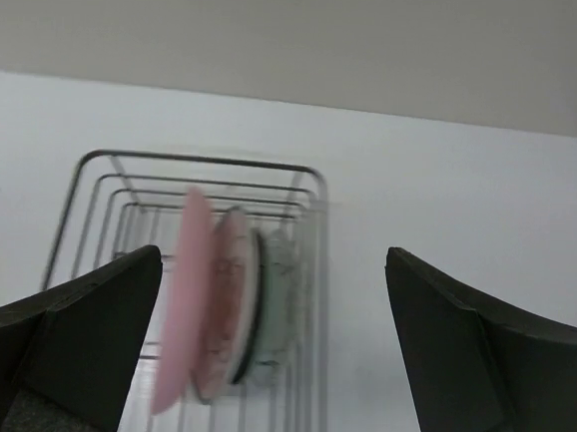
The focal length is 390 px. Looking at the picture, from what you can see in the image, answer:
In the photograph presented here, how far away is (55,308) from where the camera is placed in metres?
0.086

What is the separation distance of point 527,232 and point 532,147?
142mm

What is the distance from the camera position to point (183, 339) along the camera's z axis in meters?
0.286

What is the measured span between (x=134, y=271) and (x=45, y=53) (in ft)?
1.727

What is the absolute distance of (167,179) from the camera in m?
0.508

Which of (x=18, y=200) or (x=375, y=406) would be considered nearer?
(x=375, y=406)

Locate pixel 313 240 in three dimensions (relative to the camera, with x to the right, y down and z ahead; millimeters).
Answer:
(32, 31, 498)

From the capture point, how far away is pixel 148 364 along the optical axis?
42.9 centimetres

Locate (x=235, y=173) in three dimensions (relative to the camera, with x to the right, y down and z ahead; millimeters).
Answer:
(-71, -57, 522)

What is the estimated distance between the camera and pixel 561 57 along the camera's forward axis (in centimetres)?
45.3

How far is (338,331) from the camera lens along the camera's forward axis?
1.514 feet

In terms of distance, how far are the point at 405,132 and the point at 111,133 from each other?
1.364 feet

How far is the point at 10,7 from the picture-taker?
0.442 meters

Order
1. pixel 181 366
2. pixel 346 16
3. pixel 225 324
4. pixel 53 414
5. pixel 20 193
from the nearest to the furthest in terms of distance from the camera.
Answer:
pixel 53 414 → pixel 181 366 → pixel 225 324 → pixel 346 16 → pixel 20 193

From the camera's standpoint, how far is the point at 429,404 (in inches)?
4.14

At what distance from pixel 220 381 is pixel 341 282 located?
0.215 metres

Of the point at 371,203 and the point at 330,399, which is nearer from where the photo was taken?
the point at 330,399

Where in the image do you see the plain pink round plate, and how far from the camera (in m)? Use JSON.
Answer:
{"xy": [187, 298], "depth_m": 0.287}
